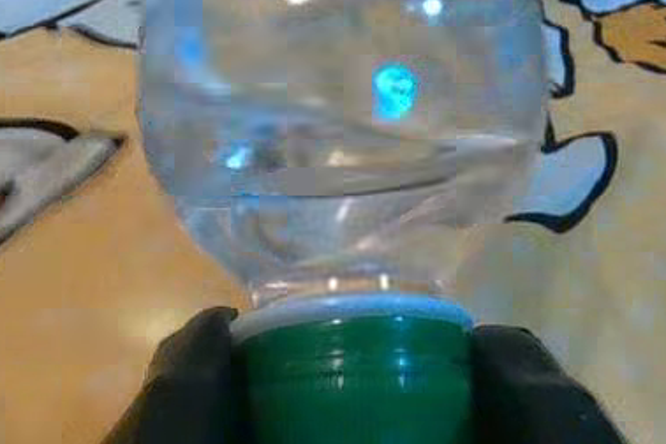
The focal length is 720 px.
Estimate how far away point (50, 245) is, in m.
0.23
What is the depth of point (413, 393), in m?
0.08
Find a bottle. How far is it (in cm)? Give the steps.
Position in the image: (344, 76)
Edges: (155, 177), (524, 177)
Size in the image = 524 − 155 = 369 px
Actual size ≈ 5.9 cm
Depth = focal length × actual size ÷ size in the image = 720 × 5.9 ÷ 369 = 11.5 cm
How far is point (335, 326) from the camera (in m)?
0.09
